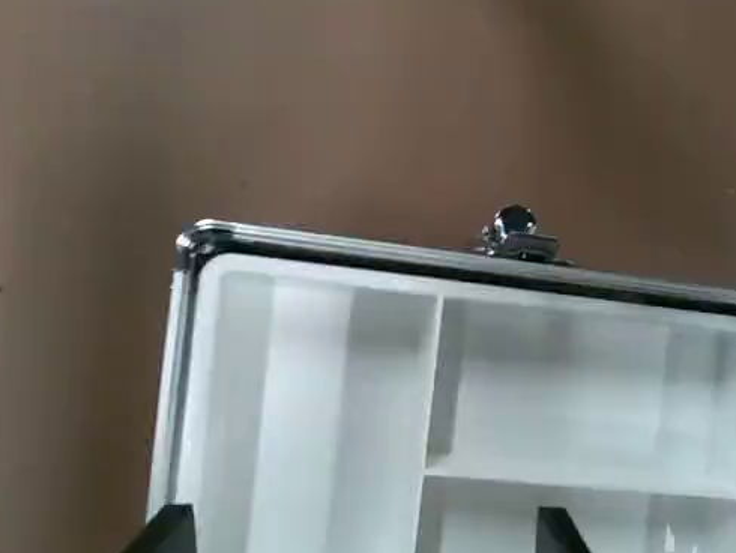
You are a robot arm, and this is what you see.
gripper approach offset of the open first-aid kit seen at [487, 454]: 0.09 m
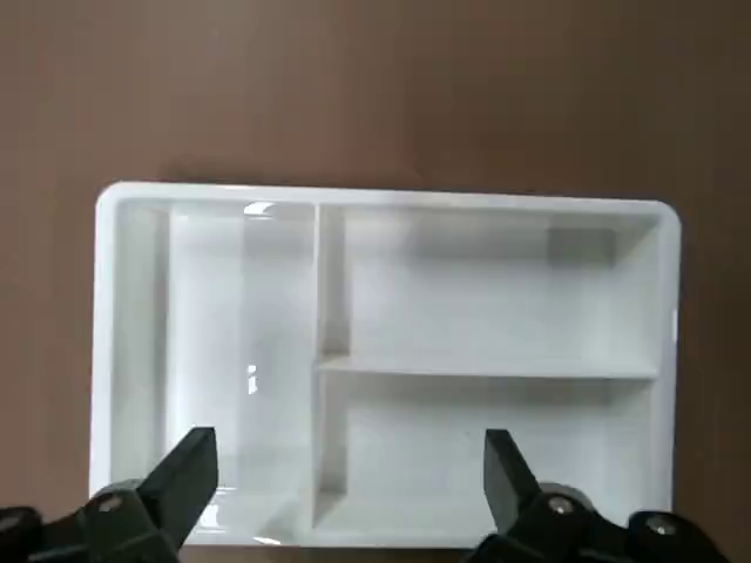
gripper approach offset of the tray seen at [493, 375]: 0.06 m
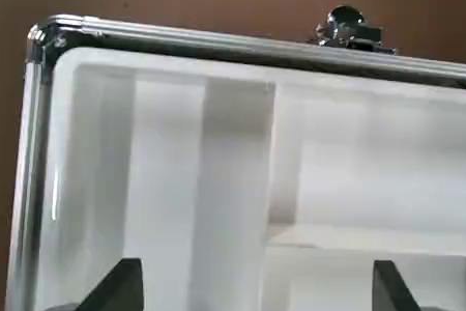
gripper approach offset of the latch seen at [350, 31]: 0.02 m
